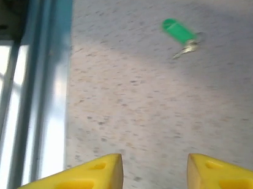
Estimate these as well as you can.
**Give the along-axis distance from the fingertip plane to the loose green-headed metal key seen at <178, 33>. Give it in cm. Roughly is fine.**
23

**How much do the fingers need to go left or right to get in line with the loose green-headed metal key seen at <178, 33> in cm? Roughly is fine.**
3 right

